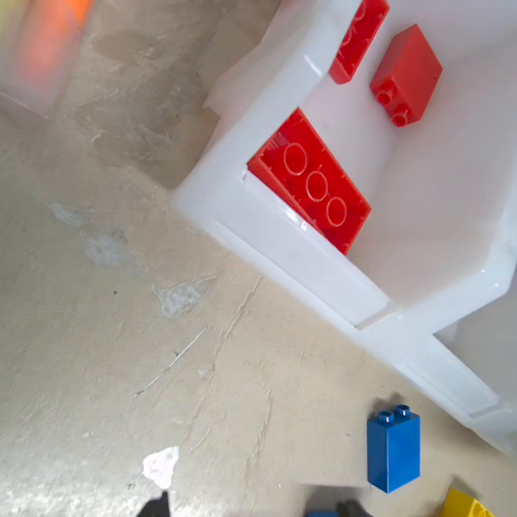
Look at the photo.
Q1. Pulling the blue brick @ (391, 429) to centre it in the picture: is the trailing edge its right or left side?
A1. Right.

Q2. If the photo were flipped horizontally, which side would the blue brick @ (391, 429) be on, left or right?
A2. Left.

